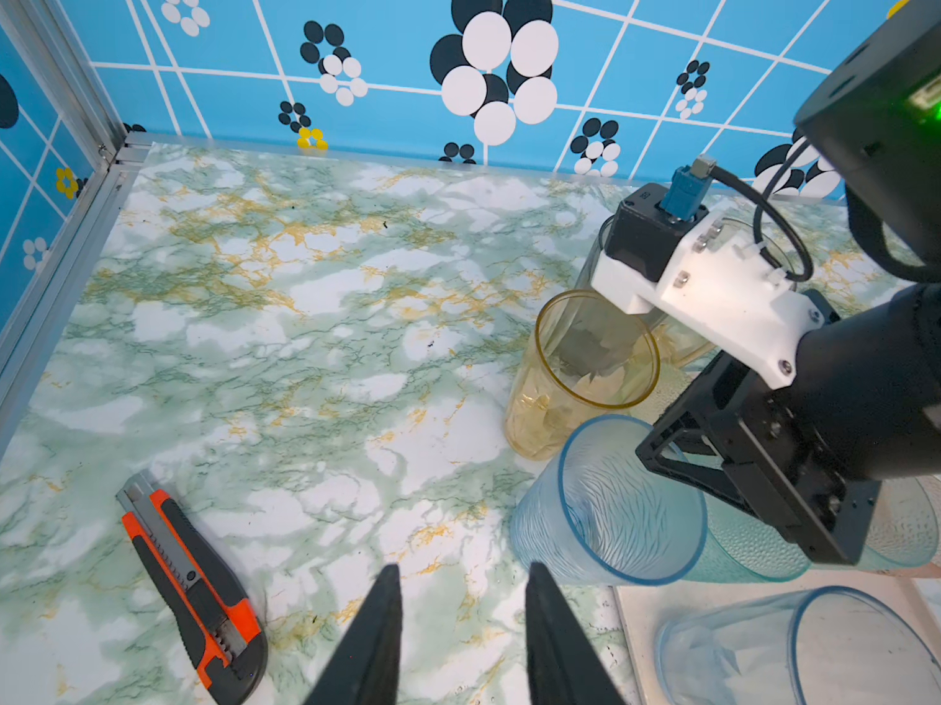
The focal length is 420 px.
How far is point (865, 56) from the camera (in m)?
0.114
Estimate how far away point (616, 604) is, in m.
0.323
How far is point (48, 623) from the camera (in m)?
0.267
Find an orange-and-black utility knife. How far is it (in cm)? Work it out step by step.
Pixel: (197, 585)
Endpoints: (141, 472), (250, 692)
Size in pixels = √((250 - 141)² + (692 - 472)²) = 246 px
Real size ≈ 16.4 cm
Depth = focal length × real size / size in pixels = 420 × 16.4 / 246 = 28.0 cm
